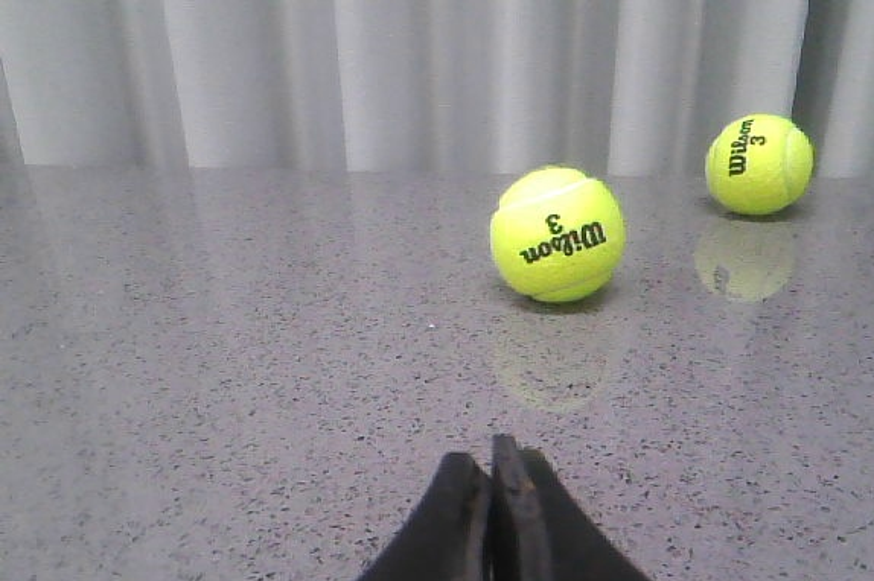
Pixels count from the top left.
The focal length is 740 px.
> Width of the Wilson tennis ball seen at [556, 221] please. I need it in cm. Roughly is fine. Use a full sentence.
The real-world width of the Wilson tennis ball seen at [556, 221] is close to 7cm.
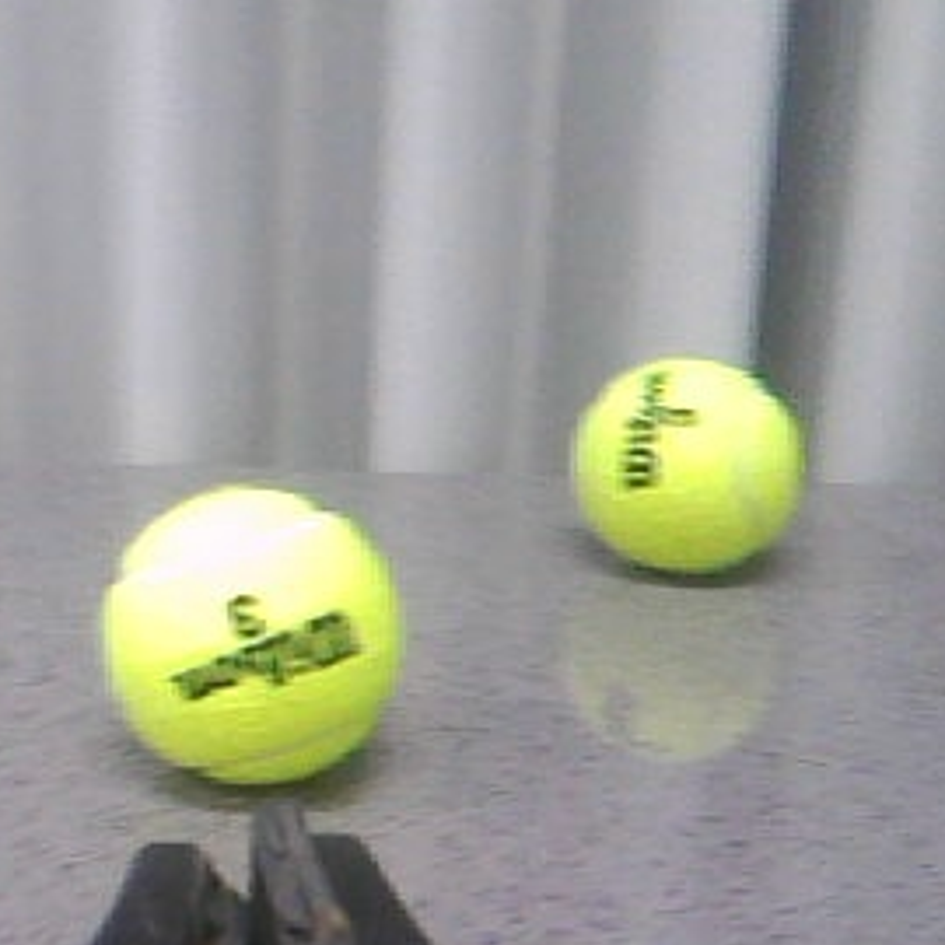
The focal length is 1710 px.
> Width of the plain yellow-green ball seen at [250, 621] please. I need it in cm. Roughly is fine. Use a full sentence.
The real-world width of the plain yellow-green ball seen at [250, 621] is close to 7cm.
